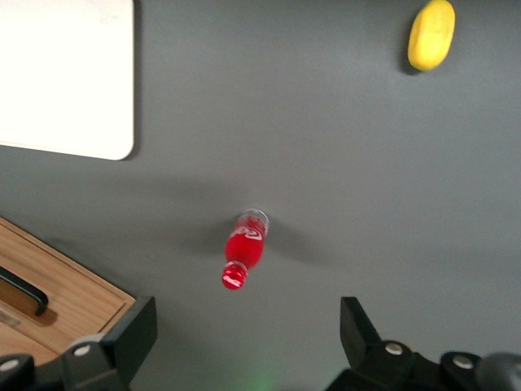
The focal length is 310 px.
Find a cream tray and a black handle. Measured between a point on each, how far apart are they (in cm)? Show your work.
Cream tray: pixel (65, 81), depth ≈ 50.2 cm
Black handle: pixel (27, 291), depth ≈ 45.6 cm
Gap across the image ≈ 32.7 cm
Depth gap = 50.2 − 45.6 = 4.6 cm
Total distance = √(gap across the image² + depth gap²) = √(32.7² + 4.6²) = 33.0 cm
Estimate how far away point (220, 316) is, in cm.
61.0
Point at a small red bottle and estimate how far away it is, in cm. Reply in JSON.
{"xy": [243, 248], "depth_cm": 41.6}
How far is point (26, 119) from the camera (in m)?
0.52
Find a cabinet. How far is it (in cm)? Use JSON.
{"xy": [73, 298], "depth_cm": 52.6}
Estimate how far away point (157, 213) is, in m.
0.56
